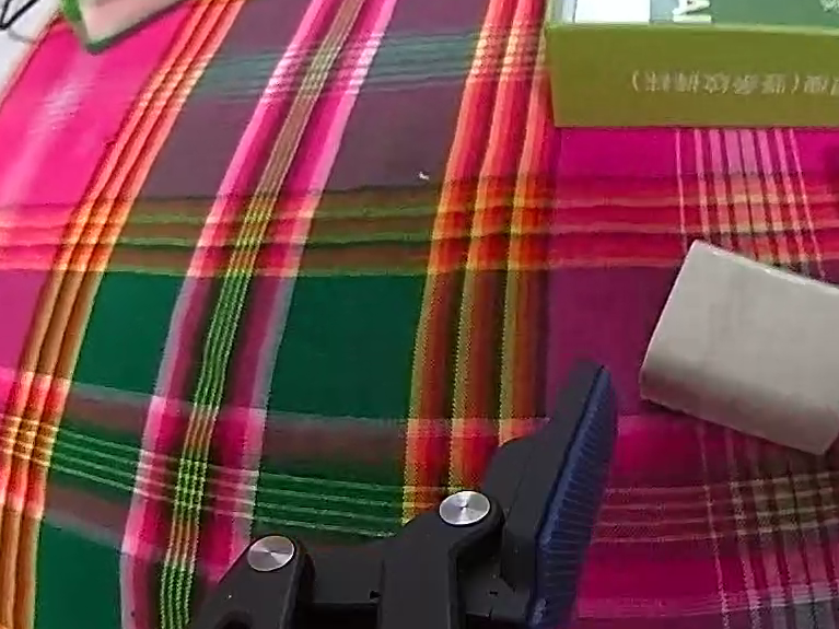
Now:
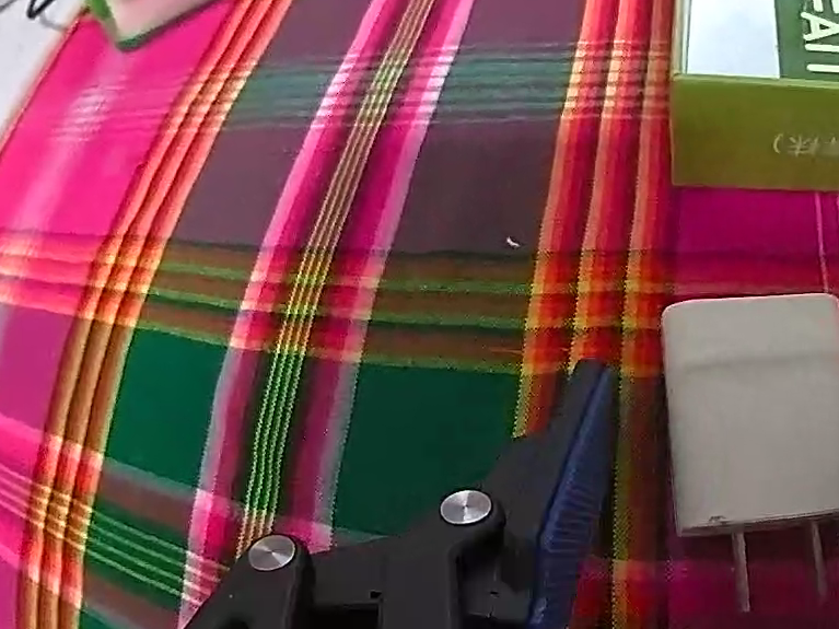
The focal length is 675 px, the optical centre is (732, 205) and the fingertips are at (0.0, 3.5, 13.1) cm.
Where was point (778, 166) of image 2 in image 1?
[640, 104]
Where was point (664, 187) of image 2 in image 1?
[548, 127]
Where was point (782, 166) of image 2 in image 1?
[644, 103]
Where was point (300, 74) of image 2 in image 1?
[250, 62]
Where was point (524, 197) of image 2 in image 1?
[434, 143]
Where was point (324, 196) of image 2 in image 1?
[270, 153]
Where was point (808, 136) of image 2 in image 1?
[661, 72]
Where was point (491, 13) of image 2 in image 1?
[412, 6]
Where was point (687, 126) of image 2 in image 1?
[562, 68]
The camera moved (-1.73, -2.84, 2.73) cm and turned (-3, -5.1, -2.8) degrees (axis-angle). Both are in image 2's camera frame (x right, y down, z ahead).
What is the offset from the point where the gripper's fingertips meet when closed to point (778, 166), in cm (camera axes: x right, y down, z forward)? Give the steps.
Same point in image 1: (640, 104)
Lens distortion: small
Corrected for the turn = (640, 104) rotated by (3, 5.1, 2.8) degrees = (706, 66)
Disparity in y = 66 - 166 = -100 px
Pixels from centre = 66 - 205 = -139 px
Depth = (focal length * move down - pixels from centre * move ahead) / disparity = (675 * (-2.84) - (-139) * 2.73) / (-100) = (-1917 - (-379.47)) / (-100) = -1537.53 / (-100) = 15.4 cm
Right of the camera = (x - centre x) * depth / focal length = (778 - 732) * 15.4 / 675 = 1.0 cm
Down from the camera = (y - centre y) * depth / focal length = (166 - 205) * 15.4 / 675 = -0.9 cm
Offset = (right, down, depth) - fingertips = (1.0, -0.9, 15.4) - (0.0, 3.5, 13.1) = (1.0, -4.4, 2.3) cm
Between the fingers? no
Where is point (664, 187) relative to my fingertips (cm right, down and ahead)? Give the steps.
Same point in image 1: (548, 127)
Lens distortion: small
Corrected for the turn = (548, 127) rotated by (3, 5.1, 2.8) degrees = (615, 85)
Disparity in y = 85 - 187 = -102 px
Pixels from centre = 85 - 205 = -120 px
Depth = (focal length * move down - pixels from centre * move ahead) / disparity = (675 * (-2.84) - (-120) * 2.73) / (-102) = (-1917 - (-327.6)) / (-102) = -1589.4 / (-102) = 15.6 cm
Right of the camera = (x - centre x) * depth / focal length = (664 - 732) * 15.6 / 675 = -1.6 cm
Down from the camera = (y - centre y) * depth / focal length = (187 - 205) * 15.6 / 675 = -0.4 cm
Offset = (right, down, depth) - fingertips = (-1.6, -0.4, 15.6) - (0.0, 3.5, 13.1) = (-1.6, -3.9, 2.5) cm
Between the fingers? no
